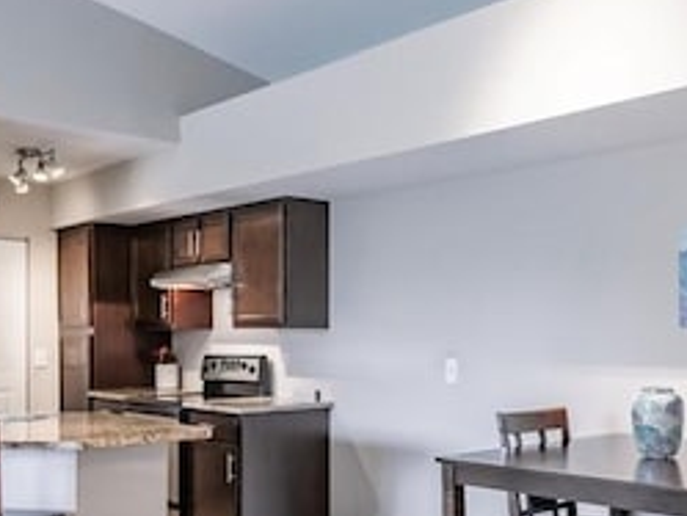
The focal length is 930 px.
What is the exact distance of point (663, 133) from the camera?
11.5 feet

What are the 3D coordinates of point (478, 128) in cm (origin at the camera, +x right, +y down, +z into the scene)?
(52, -49, 359)

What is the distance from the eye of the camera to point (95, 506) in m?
3.76

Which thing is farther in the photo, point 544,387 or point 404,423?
point 404,423

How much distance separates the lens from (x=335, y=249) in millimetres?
5326

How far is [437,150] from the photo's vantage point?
12.8 feet

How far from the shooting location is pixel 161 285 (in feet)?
20.2

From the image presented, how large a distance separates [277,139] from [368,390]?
142 centimetres

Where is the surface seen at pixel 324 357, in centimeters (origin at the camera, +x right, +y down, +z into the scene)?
(-10, 58, 538)

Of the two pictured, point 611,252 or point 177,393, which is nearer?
point 611,252

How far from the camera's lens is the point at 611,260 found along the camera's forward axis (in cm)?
383

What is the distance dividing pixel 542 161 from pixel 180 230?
2863 mm

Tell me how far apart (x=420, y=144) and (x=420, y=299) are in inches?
44.1

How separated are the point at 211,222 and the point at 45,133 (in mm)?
1035

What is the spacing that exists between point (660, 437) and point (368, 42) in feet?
9.66

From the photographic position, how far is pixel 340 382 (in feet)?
17.3

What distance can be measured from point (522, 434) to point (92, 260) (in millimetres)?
3895

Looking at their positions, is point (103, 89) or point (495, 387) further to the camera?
point (103, 89)

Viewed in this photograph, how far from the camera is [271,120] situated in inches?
187

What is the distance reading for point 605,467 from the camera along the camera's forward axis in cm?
277

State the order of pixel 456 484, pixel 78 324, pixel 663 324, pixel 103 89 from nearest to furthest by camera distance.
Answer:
pixel 456 484
pixel 663 324
pixel 103 89
pixel 78 324

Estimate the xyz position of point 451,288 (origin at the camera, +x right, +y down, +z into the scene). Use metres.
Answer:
(0.54, 0.15, 4.59)

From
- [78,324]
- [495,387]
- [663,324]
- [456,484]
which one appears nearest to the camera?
[456,484]
